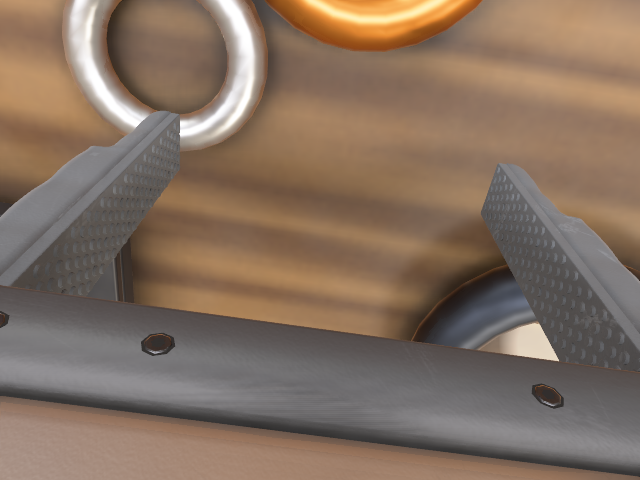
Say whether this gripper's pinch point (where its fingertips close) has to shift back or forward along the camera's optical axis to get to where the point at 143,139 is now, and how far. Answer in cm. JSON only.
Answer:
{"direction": "back", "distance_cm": 3.8}

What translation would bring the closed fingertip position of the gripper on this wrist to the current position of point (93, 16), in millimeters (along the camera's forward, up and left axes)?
(1, 62, 101)

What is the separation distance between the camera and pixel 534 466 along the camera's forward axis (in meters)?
0.06

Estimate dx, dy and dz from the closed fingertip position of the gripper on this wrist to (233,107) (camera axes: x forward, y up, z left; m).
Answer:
(0.017, 0.029, 0.046)

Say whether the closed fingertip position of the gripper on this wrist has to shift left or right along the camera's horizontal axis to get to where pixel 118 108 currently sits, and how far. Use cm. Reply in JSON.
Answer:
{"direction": "left", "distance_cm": 9.8}

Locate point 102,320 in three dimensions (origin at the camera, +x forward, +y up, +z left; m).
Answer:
(0.075, -0.012, 0.033)

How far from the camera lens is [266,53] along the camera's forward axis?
217mm

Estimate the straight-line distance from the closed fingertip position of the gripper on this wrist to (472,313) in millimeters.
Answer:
116

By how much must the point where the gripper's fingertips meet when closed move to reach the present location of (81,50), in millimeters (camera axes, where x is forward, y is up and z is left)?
(7, 50, 109)

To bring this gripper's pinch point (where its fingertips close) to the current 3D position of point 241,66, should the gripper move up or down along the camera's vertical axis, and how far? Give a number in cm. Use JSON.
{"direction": "up", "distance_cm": 4.4}

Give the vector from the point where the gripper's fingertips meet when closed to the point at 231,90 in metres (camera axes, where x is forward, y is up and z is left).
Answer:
(0.014, 0.035, 0.046)

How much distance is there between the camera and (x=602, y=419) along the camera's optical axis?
0.238 feet

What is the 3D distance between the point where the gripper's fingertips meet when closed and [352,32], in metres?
0.05

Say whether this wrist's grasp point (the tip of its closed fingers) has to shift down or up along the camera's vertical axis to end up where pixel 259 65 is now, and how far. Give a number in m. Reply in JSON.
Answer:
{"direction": "up", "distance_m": 0.045}

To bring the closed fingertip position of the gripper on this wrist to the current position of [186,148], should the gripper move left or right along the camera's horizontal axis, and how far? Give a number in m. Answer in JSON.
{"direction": "left", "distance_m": 0.070}

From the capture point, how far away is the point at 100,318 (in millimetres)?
75

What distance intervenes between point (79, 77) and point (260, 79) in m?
0.08

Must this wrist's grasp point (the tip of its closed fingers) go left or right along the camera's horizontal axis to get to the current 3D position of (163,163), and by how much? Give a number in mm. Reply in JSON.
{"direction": "left", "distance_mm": 64}

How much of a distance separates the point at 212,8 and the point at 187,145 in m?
0.06

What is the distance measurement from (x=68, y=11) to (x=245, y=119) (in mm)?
83
